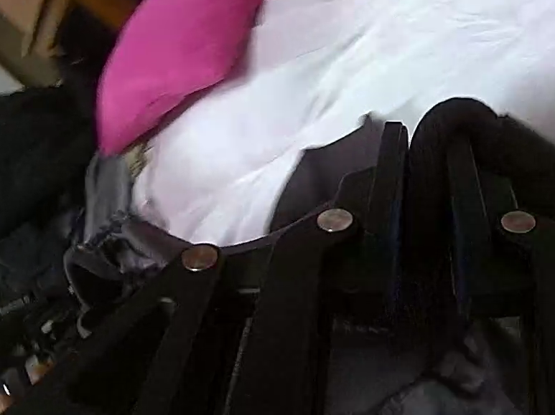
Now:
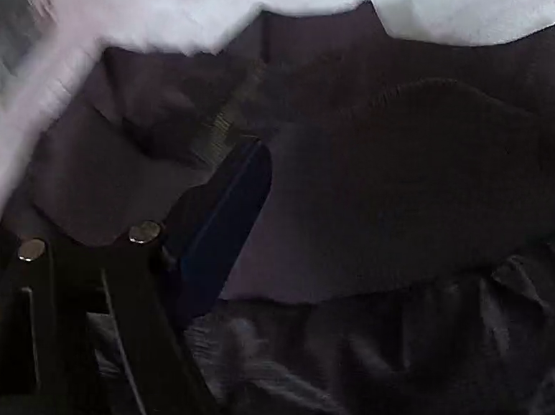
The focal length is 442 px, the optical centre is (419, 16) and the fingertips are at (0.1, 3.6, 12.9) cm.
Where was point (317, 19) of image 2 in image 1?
[340, 141]
